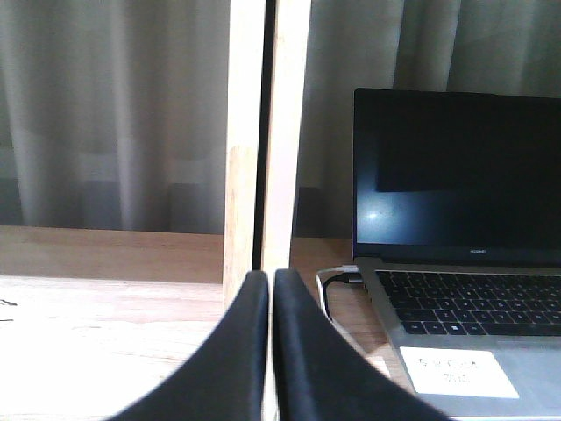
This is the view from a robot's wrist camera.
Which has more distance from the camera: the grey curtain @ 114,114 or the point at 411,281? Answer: the grey curtain @ 114,114
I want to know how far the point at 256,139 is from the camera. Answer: approximately 0.243m
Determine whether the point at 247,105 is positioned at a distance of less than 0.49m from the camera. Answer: yes
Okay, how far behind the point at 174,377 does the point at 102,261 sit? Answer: approximately 0.428m
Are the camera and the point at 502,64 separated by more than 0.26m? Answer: yes
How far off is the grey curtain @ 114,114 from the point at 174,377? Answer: approximately 0.611m
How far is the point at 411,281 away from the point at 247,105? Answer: approximately 0.327m
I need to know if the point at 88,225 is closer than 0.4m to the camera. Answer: no
